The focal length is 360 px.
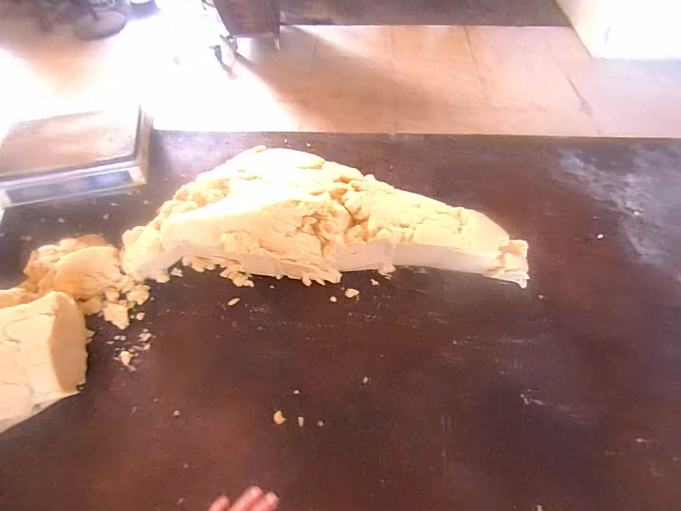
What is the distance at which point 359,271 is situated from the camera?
772 millimetres

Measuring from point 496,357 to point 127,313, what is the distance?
2.441 ft

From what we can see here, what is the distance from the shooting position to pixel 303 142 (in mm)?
1065

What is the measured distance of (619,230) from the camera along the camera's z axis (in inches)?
33.40

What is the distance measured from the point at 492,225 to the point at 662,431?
43.7 cm

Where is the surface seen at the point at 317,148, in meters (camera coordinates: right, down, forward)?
(-0.070, -0.318, 1.053)

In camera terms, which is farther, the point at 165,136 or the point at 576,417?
the point at 165,136

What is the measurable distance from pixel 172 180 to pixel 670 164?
132.8cm

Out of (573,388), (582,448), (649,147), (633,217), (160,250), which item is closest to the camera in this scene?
(582,448)

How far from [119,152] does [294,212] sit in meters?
0.537

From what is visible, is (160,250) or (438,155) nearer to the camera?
(160,250)

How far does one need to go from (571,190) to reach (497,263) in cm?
37.7

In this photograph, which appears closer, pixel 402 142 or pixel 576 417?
pixel 576 417

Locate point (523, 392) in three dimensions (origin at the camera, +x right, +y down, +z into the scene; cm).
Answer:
(32.1, 24.0, 64.6)

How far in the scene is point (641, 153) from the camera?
0.990 meters

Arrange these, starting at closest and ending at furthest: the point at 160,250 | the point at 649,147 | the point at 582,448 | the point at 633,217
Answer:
1. the point at 582,448
2. the point at 160,250
3. the point at 633,217
4. the point at 649,147

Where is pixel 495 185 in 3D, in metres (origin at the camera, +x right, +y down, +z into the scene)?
(0.408, -0.187, 0.963)

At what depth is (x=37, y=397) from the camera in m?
0.579

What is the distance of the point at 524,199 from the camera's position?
92.5 cm

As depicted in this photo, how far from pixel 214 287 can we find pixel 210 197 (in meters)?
0.195

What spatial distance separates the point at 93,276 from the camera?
2.395 ft

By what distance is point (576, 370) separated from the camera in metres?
0.672

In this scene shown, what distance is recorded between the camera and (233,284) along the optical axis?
775mm
